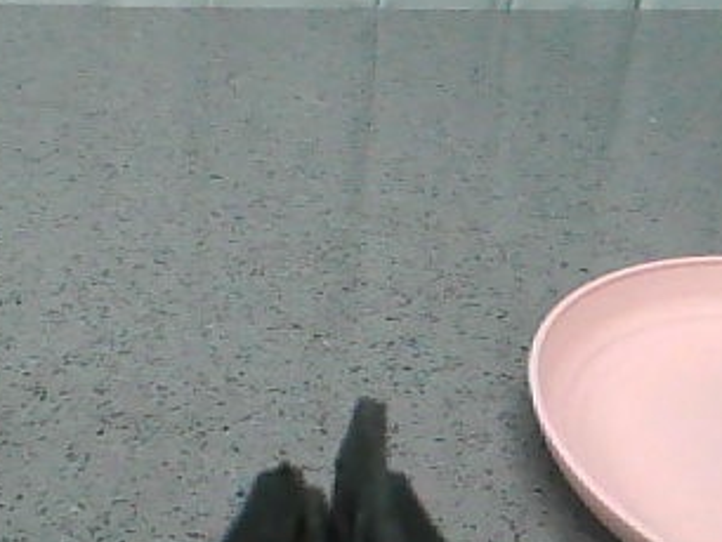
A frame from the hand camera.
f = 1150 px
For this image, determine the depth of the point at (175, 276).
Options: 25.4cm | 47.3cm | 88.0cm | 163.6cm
47.3cm
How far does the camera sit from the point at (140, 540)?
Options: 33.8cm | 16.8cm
33.8cm
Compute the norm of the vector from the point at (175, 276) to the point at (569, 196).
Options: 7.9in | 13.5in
7.9in
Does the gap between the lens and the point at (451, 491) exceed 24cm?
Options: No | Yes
Yes
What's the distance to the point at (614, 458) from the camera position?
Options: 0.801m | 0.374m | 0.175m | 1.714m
0.374m
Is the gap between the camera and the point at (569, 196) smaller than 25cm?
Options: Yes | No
No
